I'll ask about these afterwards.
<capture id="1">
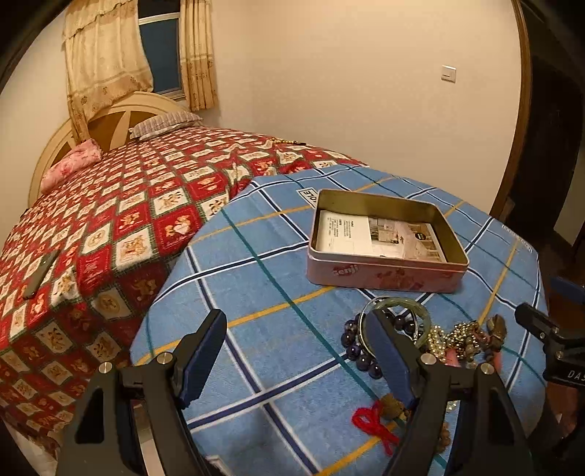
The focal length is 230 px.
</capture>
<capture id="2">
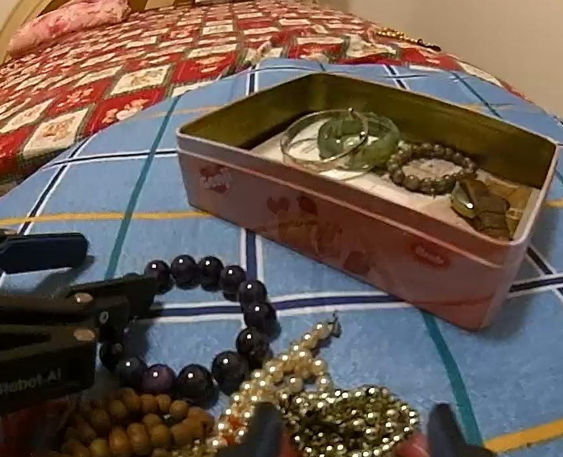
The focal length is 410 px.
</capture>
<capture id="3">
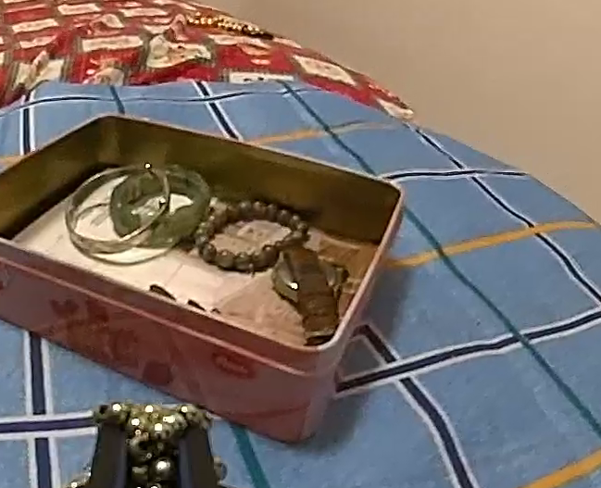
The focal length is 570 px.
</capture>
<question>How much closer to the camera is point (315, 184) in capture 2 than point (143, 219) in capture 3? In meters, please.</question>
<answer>0.122 meters</answer>
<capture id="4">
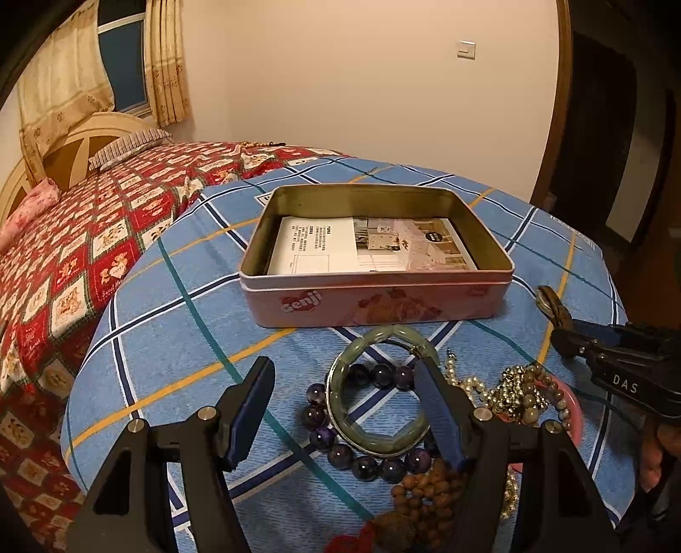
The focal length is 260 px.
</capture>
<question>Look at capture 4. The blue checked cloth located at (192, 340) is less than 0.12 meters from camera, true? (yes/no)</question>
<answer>No</answer>
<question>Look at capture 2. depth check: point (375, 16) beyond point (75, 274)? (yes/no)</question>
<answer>Yes</answer>
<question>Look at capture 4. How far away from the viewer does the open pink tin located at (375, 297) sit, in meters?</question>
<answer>~0.171 meters</answer>
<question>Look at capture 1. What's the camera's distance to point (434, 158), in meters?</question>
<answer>~1.110 meters</answer>
